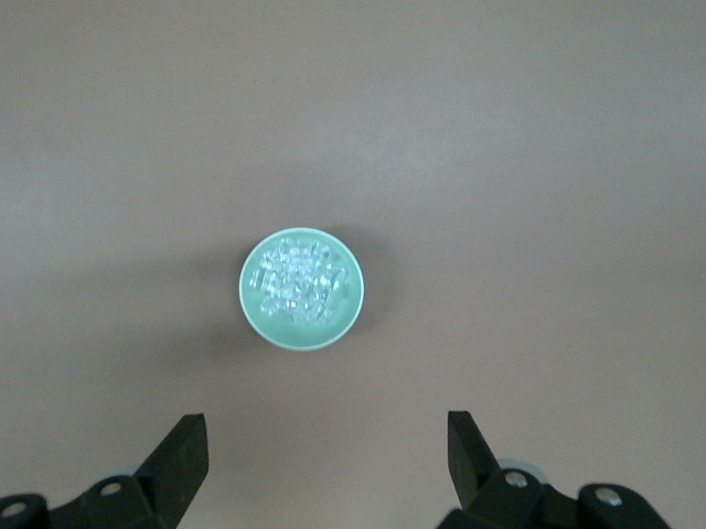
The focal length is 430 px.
Input: Along the approach vector, what's the offset from the TCP to the bowl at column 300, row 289 in cm? Tell me briefly.
Output: 33.0 centimetres ahead.
Input: Tell me the sideways distance I'd have to cover to line up with the bowl. Measure in cm. Tell me briefly.
Output: Maybe 4.9 centimetres to the left.
